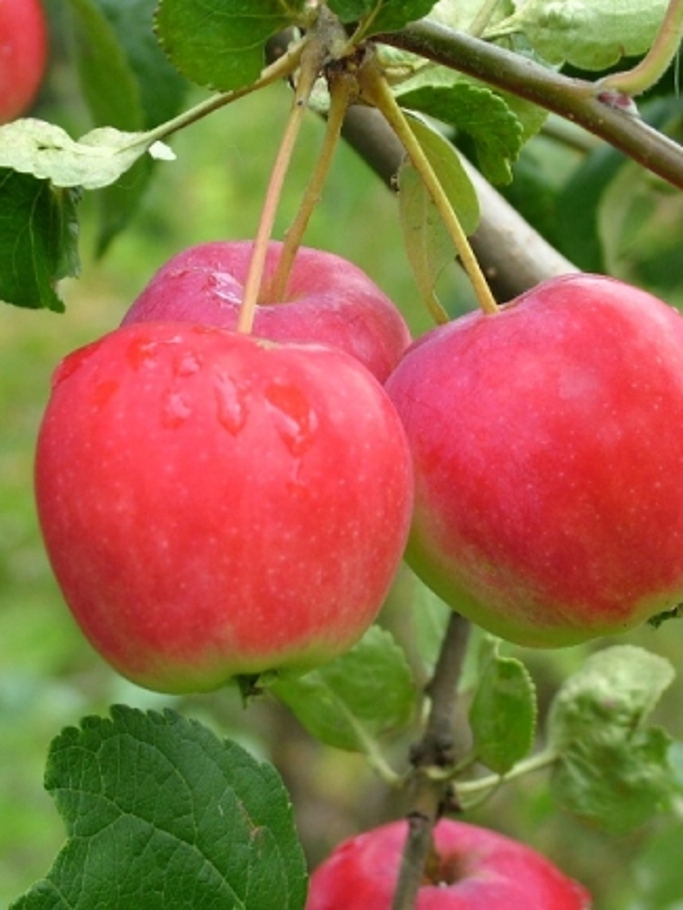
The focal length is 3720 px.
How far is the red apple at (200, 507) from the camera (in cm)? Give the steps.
Edge pixels: (35, 503), (413, 503)
Real span ≈ 4.4 cm
Apparent span = 413 - 35 = 378 px
Depth = focal length · real span / apparent span = 3720 · 4.4 / 378 = 43.3 cm
